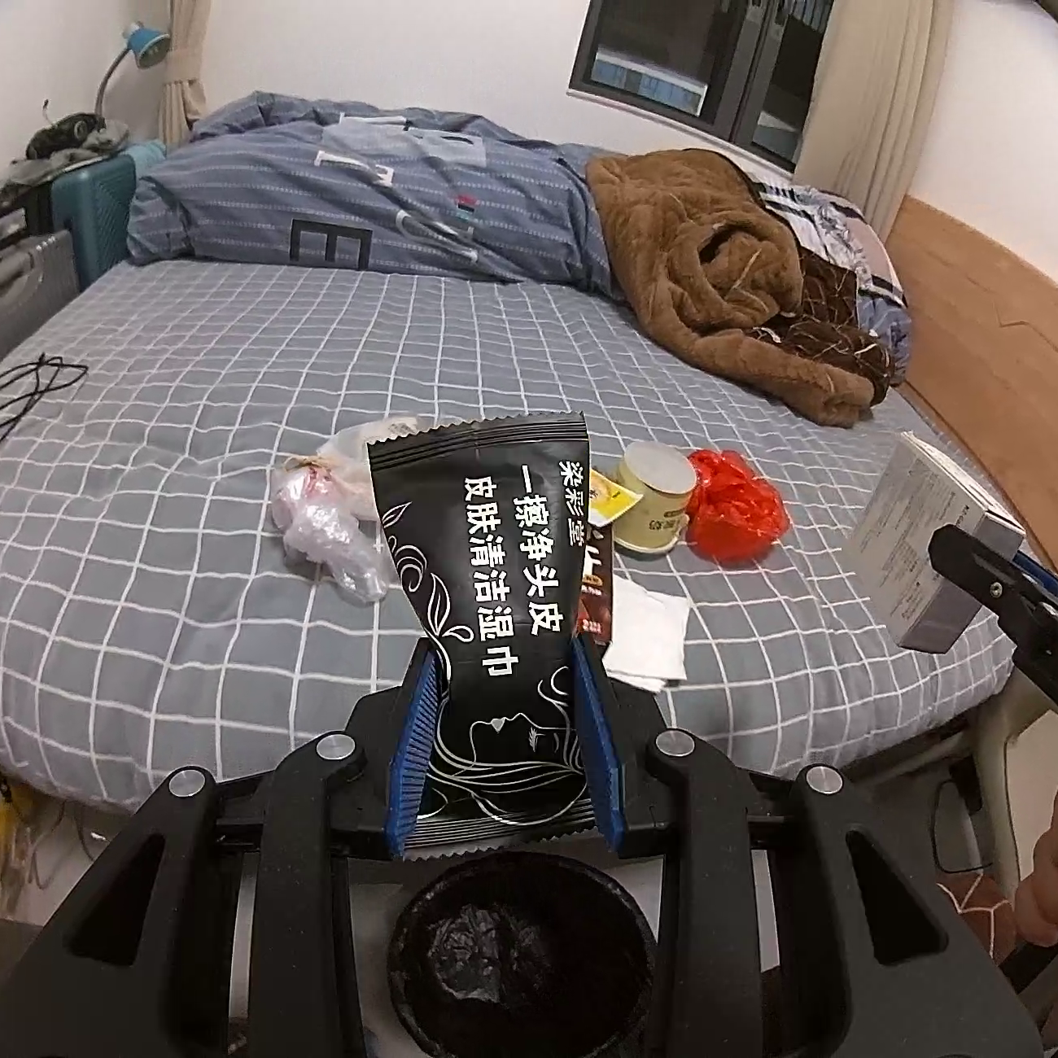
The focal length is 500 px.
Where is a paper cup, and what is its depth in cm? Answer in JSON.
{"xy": [654, 497], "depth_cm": 38.0}
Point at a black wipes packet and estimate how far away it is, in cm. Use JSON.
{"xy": [487, 570], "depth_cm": 11.6}
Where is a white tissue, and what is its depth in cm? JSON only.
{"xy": [650, 640], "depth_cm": 34.1}
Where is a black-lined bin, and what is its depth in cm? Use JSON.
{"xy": [520, 961], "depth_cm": 53.4}
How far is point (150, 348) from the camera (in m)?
0.505
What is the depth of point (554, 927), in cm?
54.3
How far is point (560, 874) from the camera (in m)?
0.462
